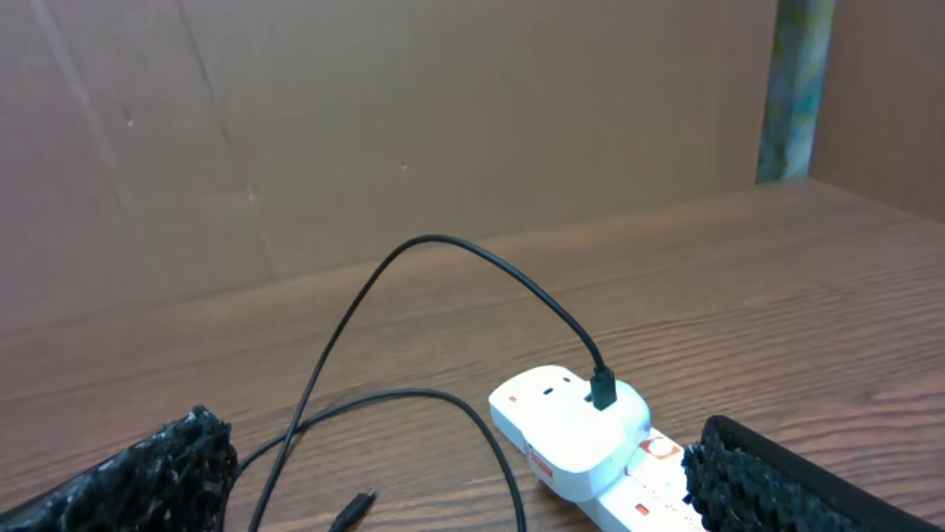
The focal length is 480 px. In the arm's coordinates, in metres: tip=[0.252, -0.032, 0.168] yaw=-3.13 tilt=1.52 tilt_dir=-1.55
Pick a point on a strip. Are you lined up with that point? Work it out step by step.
Strip: pixel (644, 495)
Going straight down, the gripper lands: below the picture
Error right in the picture ≈ 0.066 m
Error up in the picture ≈ 0.092 m
Picture right, in the arm's axes = (cos(yaw), sin(yaw)) = (cos(-3.13), sin(-3.13)) = (-1.000, -0.012)
Picture up, in the arm's axes = (-sin(yaw), cos(yaw)) = (0.012, -1.000)
Move = error right · picture right + error up · picture up = 0.066 · (-1.000, -0.012) + 0.092 · (0.012, -1.000) = (-0.065, -0.093) m
New position = tip + move = (0.252, -0.032) + (-0.065, -0.093) = (0.187, -0.125) m
Distance to move = √((-0.065)² + (-0.093)²) = 0.113 m
Lined up (within 0.02 m)? 0.113 ≥ 0.02, so no
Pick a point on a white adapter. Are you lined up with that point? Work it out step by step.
White adapter: pixel (569, 421)
Going straight down, the gripper lands: below the picture
Error right in the picture ≈ 0.035 m
Error up in the picture ≈ 0.126 m
Picture right, in the arm's axes = (cos(yaw), sin(yaw)) = (cos(-3.13), sin(-3.13)) = (-1.000, -0.012)
Picture up, in the arm's axes = (-sin(yaw), cos(yaw)) = (0.012, -1.000)
Move = error right · picture right + error up · picture up = 0.035 · (-1.000, -0.012) + 0.126 · (0.012, -1.000) = (-0.033, -0.126) m
New position = tip + move = (0.252, -0.032) + (-0.033, -0.126) = (0.219, -0.158) m
Distance to move = √((-0.033)² + (-0.126)²) = 0.130 m
Lined up (within 0.02 m)? 0.130 ≥ 0.02, so no
